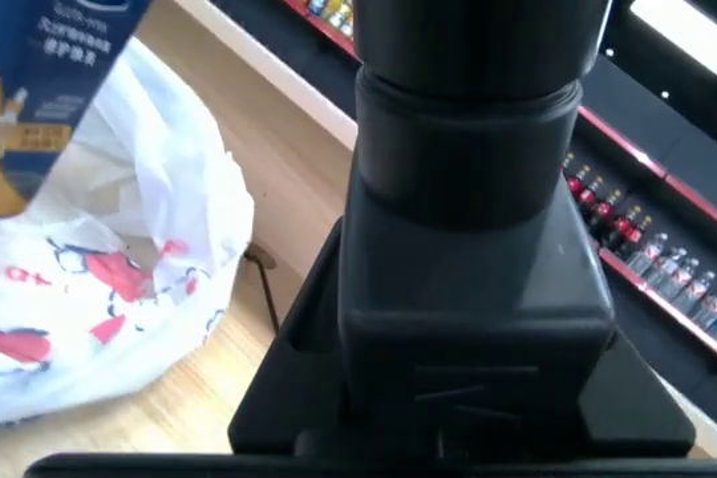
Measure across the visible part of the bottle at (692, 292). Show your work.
Real size ~ 20.5 cm
Endpoints: (678, 309), (710, 271)
Size in pixels = sqrt((710 - 678)**2 + (309 - 271)**2) = 50 px
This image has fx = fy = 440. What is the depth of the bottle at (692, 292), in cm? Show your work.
Distance = focal length * real size / size in pixels = 440 * 20.5 / 50 = 180.4 cm
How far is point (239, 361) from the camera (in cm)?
31.1
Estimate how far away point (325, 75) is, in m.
2.02
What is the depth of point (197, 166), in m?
0.33
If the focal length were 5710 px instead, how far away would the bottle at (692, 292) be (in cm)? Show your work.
Distance = focal length * real size / size in pixels = 5710 * 20.5 / 50 = 2341.1 cm
